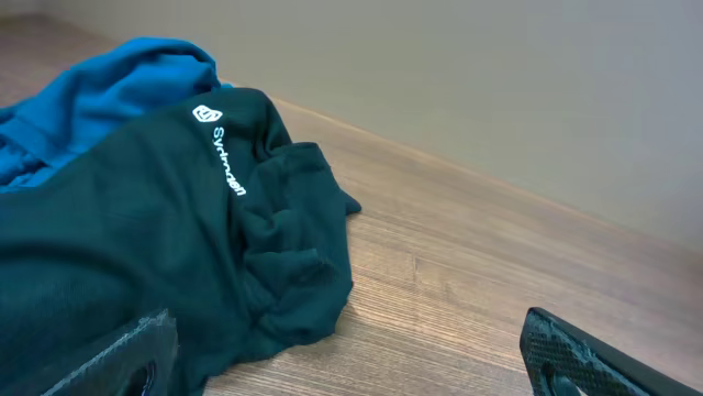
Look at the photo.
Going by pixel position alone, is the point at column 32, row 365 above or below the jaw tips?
below
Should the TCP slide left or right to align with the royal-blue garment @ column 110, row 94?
left
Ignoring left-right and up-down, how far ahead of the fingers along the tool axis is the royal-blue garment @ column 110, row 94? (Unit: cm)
23.8
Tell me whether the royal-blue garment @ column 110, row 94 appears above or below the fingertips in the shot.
above
